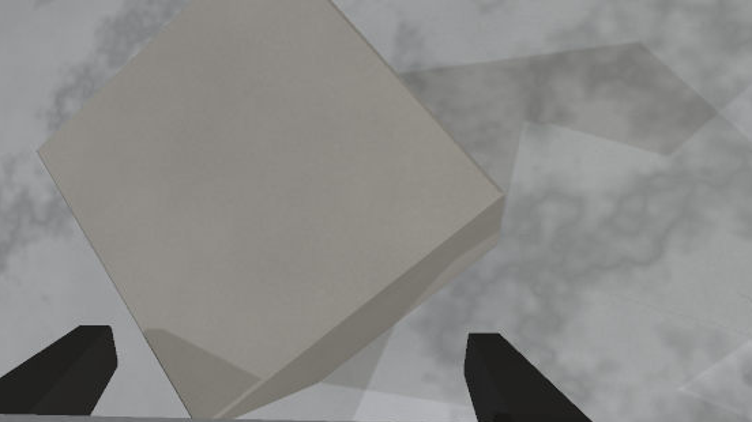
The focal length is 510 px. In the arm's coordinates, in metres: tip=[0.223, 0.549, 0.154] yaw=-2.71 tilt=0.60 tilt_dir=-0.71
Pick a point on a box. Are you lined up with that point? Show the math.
Box: at (267, 198)
Where the gripper would land if it went straight down: (366, 334)
Gap right in the picture: about -0.003 m
Gap up in the picture: about 0.031 m
Picture right, in the arm's axes = (cos(yaw), sin(yaw)) = (cos(-2.71), sin(-2.71)) = (-0.908, -0.418)
Picture up, in the arm's axes = (-sin(yaw), cos(yaw)) = (0.418, -0.908)
Move = gap right * picture right + gap up * picture up = -0.003 * (-0.908, -0.418) + 0.031 * (0.418, -0.908) = (0.016, -0.027) m
Goal = tip + move = (0.223, 0.549) + (0.016, -0.027) = (0.239, 0.522) m
Length of the move = sqrt(0.016^2 + (-0.027)^2) = 0.031 m
Lined up (within 0.02 m)? 0.031 >= 0.02, so no
